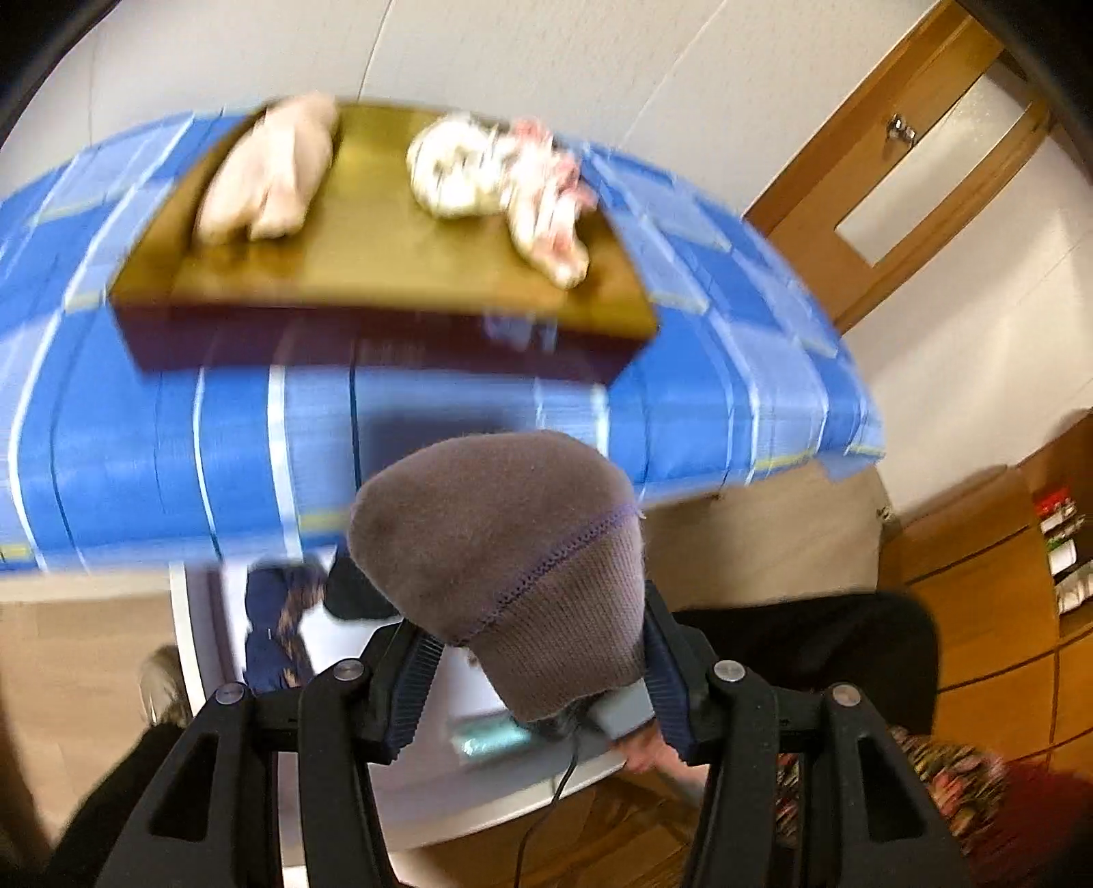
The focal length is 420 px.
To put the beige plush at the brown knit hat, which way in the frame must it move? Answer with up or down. Down
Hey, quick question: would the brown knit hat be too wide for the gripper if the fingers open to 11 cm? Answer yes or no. No
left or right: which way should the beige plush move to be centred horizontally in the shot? Right
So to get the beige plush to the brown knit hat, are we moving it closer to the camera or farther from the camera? Closer
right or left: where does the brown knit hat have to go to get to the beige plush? Left
